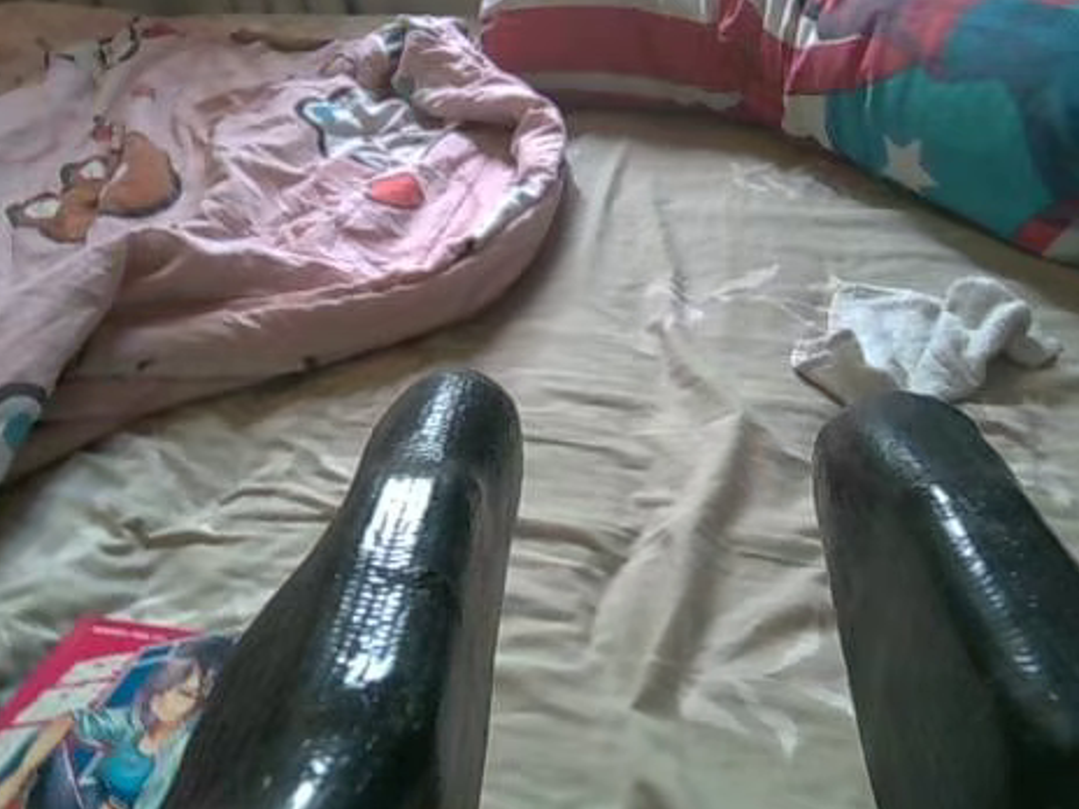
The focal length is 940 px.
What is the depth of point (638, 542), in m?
0.595
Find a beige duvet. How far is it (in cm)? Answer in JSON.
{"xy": [680, 791], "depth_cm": 45.2}
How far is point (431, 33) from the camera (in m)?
1.141
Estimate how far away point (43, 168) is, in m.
1.038
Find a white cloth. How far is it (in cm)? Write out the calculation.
Pixel: (912, 340)
Edge pixels: (793, 348), (1044, 334)
Apparent size = sqrt((1044 - 793)^2 + (348 - 334)^2) = 251 px
Real size ≈ 19.3 cm
Depth = focal length * real size / apparent size = 940 * 19.3 / 251 = 72.3 cm
